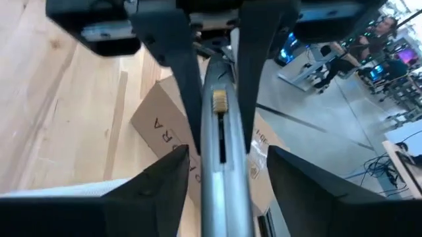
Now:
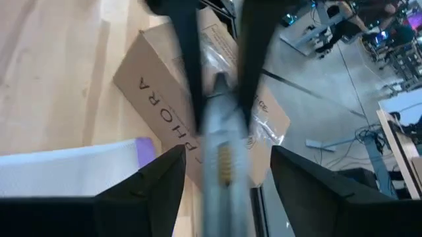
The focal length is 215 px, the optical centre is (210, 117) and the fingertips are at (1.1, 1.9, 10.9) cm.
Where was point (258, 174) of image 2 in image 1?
[263, 201]
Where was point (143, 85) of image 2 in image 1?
[157, 125]
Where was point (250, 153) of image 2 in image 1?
[254, 182]
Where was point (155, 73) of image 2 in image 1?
[169, 114]
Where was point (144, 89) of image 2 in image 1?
[158, 128]
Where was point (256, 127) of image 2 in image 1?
[258, 157]
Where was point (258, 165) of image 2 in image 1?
[262, 193]
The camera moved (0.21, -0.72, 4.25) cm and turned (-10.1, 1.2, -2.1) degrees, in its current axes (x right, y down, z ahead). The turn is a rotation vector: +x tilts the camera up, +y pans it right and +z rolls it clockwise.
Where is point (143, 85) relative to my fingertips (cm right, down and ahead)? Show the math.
Match in image 1: (157, 125)
Lens distortion: small
Without the rotation = (157, 125) rotated by (10.1, -1.2, 2.1) degrees = (152, 85)
Parallax in x = 152 - 143 = 9 px, too small to triangulate
Depth ≈ 31.2 cm
Right of the camera = (x - centre x) * depth / focal length = (143 - 210) * 31.2 / 215 = -9.7 cm
Down from the camera = (y - centre y) * depth / focal length = (85 - 117) * 31.2 / 215 = -4.6 cm
Offset = (right, down, depth) - fingertips = (-9.7, -4.6, 31.2) - (1.1, 1.9, 10.9) = (-10.8, -6.5, 20.3) cm
Is that point where the fingertips would close? no
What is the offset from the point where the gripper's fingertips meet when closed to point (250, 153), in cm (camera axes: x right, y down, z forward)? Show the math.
Match in image 1: (254, 182)
Lens distortion: small
Without the rotation = (254, 182) rotated by (10.1, -1.2, 2.1) degrees = (246, 144)
Parallax in y = 144 - 153 = -9 px, too small to triangulate
Depth ≈ 30.3 cm
Right of the camera = (x - centre x) * depth / focal length = (250 - 210) * 30.3 / 215 = 5.6 cm
Down from the camera = (y - centre y) * depth / focal length = (153 - 117) * 30.3 / 215 = 5.1 cm
Offset = (right, down, depth) - fingertips = (5.6, 5.1, 30.3) - (1.1, 1.9, 10.9) = (4.5, 3.2, 19.4) cm
Is that point where the fingertips would close? no
